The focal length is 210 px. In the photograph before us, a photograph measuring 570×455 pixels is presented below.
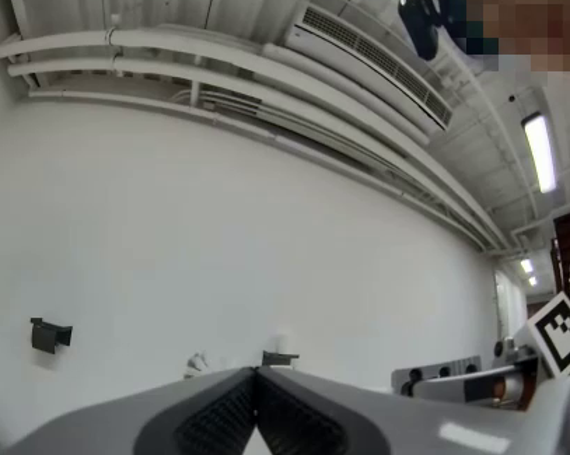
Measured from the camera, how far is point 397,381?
0.592 ft

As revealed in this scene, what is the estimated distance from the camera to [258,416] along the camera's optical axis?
0.08 meters

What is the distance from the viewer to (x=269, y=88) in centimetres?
123.9

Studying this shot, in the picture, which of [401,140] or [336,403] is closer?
[336,403]

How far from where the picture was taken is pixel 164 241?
97.4 cm

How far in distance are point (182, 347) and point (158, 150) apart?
3.823ft

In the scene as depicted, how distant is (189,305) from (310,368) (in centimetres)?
78.3

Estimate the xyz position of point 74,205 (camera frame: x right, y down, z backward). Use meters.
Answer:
(-1.097, -0.176, -0.809)

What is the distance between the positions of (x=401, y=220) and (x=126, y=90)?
2645 millimetres

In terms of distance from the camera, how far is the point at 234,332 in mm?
957

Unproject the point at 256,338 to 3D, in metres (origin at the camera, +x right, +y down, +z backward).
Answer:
(-0.135, 0.578, -0.997)

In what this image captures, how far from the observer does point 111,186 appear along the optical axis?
0.94 m

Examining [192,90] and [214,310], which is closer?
[214,310]

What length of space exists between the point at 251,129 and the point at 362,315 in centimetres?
150.4

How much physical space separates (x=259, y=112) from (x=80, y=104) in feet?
4.32

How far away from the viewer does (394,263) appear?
69.51 inches

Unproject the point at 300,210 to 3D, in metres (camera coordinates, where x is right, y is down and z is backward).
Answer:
(0.106, -0.116, -1.470)

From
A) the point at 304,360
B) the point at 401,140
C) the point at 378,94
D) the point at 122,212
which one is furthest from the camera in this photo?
the point at 401,140

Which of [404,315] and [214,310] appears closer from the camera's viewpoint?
[214,310]

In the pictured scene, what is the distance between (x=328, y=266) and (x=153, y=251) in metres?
1.07

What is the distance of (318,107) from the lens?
140.5 cm

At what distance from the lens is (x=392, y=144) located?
1.66 m

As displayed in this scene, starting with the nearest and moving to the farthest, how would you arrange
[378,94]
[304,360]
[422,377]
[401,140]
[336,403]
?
1. [336,403]
2. [422,377]
3. [304,360]
4. [378,94]
5. [401,140]
